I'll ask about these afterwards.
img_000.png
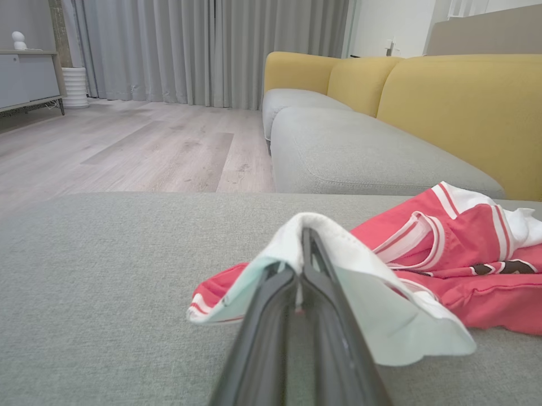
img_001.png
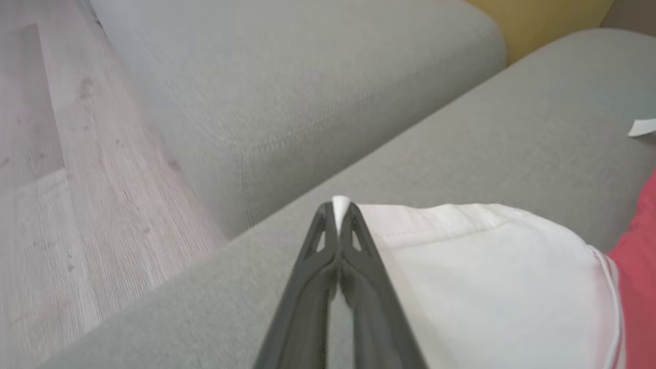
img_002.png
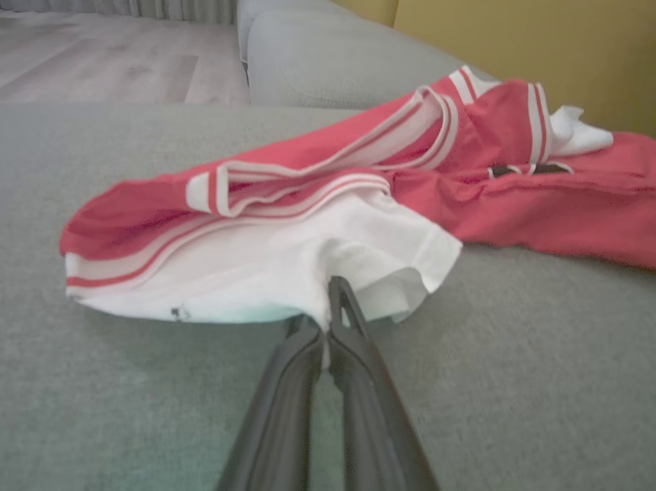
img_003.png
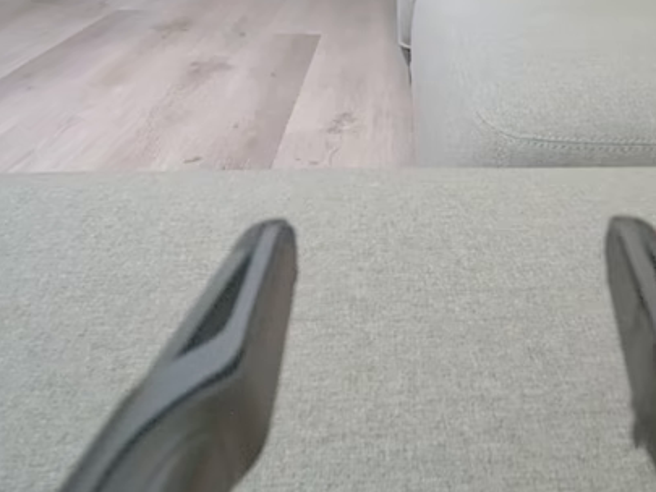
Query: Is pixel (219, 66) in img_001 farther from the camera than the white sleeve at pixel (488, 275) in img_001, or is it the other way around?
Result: pixel (219, 66) in img_001
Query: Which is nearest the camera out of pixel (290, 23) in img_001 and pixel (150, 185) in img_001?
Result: pixel (290, 23) in img_001
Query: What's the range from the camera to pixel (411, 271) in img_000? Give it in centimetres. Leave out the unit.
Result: 22.0
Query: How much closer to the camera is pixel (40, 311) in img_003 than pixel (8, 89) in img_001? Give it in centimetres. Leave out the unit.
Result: 75.6
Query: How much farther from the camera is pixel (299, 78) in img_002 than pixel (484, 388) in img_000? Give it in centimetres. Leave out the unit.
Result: 44.6
